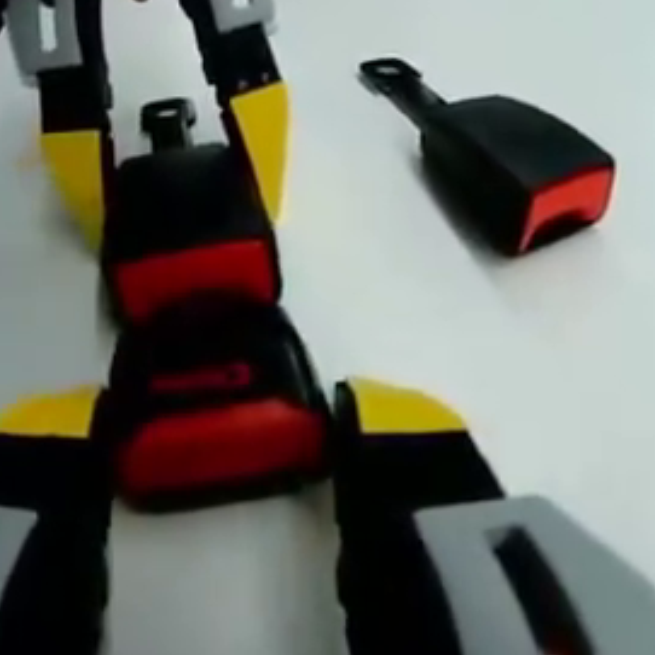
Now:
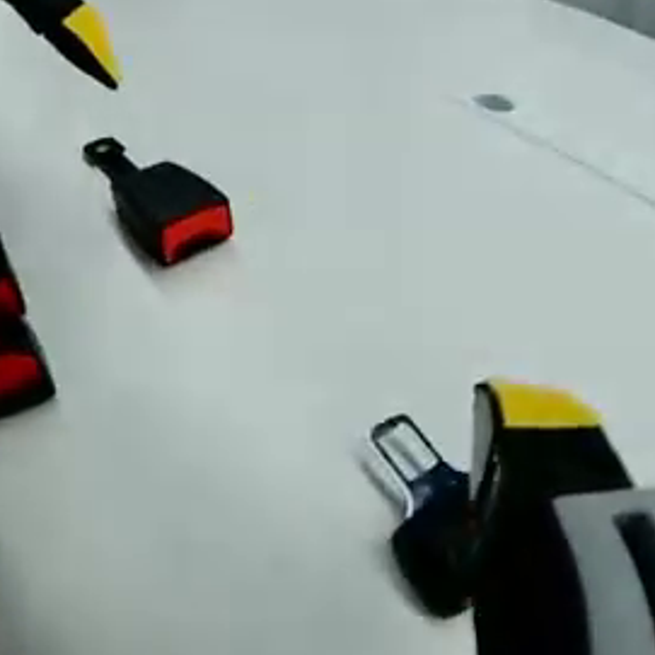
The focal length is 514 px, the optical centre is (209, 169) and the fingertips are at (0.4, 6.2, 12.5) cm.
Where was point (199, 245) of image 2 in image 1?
[566, 226]
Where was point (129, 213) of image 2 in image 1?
[460, 165]
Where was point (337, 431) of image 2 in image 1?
out of view
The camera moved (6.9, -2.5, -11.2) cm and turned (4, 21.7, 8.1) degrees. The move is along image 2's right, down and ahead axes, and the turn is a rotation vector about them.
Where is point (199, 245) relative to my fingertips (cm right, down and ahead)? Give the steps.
Match in image 1: (566, 226)
Lens distortion: too large to triangulate
Depth by eye ≈ 29.0 cm
Right of the camera = (x − centre x) × depth / focal length = (199 − 209) × 29.0 / 514 = -0.6 cm
Down from the camera = (y − centre y) × depth / focal length = (245 − 169) × 29.0 / 514 = 4.3 cm
Offset = (right, down, depth) − fingertips = (-0.6, 4.3, 29.0) − (0.4, 6.2, 12.5) = (-1.0, -1.9, 16.5) cm
Between the fingers? no
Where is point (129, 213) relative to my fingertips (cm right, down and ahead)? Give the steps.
Match in image 1: (460, 165)
Lens distortion: too large to triangulate
Depth by eye ≈ 30.3 cm
Right of the camera = (x − centre x) × depth / focal length = (129 − 209) × 30.3 / 514 = -4.7 cm
Down from the camera = (y − centre y) × depth / focal length = (213 − 169) × 30.3 / 514 = 2.6 cm
Offset = (right, down, depth) − fingertips = (-4.7, 2.6, 30.3) − (0.4, 6.2, 12.5) = (-5.1, -3.6, 17.8) cm
Between the fingers? no
